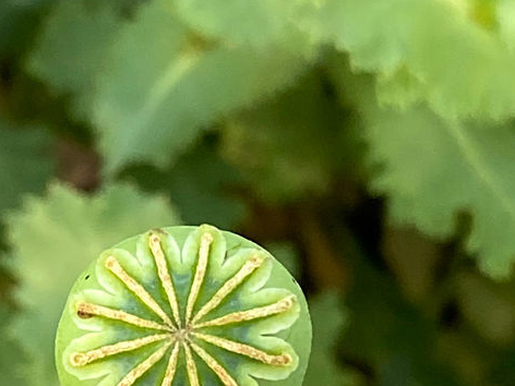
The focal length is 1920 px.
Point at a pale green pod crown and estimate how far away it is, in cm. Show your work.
Pixel: (182, 347)
Edge pixels: (59, 377), (308, 316)
Size in pixels = sqrt((308 - 59)**2 + (377 - 316)**2) = 256 px
Actual size ~ 4.0 cm
Depth = focal length * actual size / size in pixels = 1920 * 4.0 / 256 = 30.0 cm
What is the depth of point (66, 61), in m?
0.492
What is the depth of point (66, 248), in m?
0.447
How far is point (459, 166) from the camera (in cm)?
45.1
